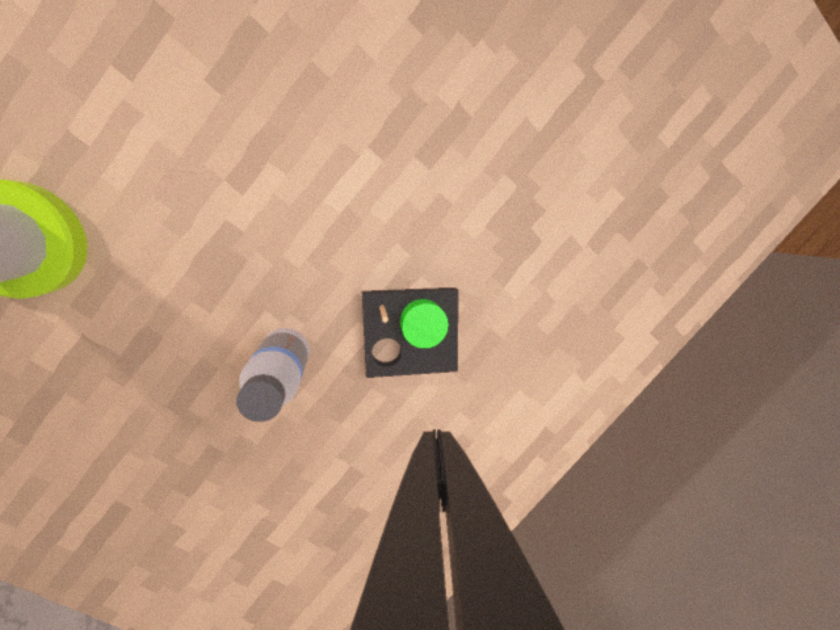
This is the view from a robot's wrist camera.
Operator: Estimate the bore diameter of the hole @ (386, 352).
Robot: Approximately 28 millimeters
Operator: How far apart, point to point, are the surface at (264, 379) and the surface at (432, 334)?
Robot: Approximately 148 millimeters
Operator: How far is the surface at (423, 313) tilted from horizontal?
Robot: Approximately 1°
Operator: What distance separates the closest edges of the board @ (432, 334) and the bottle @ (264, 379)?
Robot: Approximately 51 millimeters
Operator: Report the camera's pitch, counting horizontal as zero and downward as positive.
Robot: Approximately 73°
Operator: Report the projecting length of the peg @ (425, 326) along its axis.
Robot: Approximately 19 millimeters
